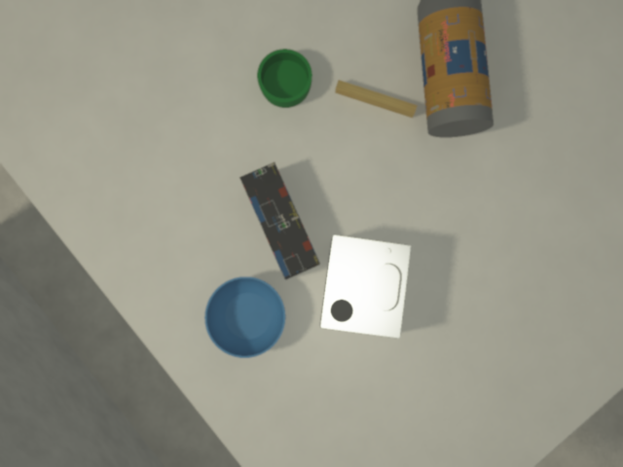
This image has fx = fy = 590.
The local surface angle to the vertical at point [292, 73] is 90°.
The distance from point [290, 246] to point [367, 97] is 188 millimetres.
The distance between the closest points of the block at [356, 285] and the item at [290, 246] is 9 millimetres.
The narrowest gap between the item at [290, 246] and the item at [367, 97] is 110 millimetres.
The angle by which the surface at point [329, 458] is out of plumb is 90°.
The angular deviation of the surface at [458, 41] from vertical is 85°.
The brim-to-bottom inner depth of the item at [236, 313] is 30 millimetres.
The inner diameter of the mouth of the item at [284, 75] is 52 millimetres.
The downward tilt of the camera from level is 84°.
